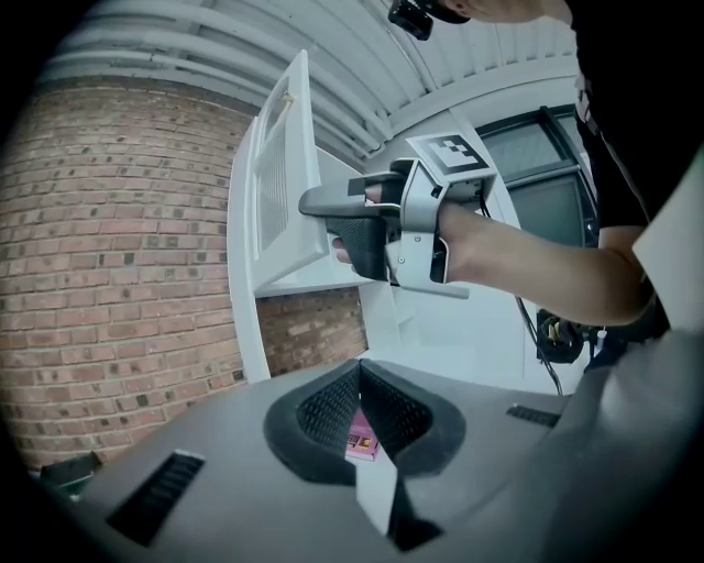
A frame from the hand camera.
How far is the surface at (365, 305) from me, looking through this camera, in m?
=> Looks like 1.008 meters.
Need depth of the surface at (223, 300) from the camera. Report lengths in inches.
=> The depth is 21.1 inches.
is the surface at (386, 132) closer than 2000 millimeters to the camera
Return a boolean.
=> true
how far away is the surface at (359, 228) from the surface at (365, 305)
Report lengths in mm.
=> Around 855 millimeters, point to point.
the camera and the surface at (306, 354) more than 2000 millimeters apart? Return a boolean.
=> false
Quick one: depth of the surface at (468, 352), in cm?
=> Close to 110.3 centimeters.
